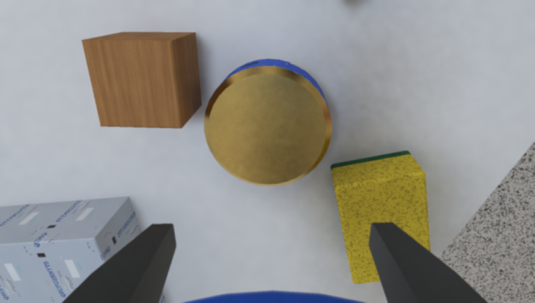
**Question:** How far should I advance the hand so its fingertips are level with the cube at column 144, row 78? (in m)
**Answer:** It's 0.106 m.

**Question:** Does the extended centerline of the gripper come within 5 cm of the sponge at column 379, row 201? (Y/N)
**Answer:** N.

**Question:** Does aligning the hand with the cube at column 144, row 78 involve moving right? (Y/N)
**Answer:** N.

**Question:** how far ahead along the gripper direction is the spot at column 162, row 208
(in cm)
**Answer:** 16.1 cm along the approach axis.

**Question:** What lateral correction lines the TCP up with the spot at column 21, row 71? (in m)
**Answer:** Close to 0.186 m left.

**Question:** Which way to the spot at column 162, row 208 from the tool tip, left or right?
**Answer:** That's left.

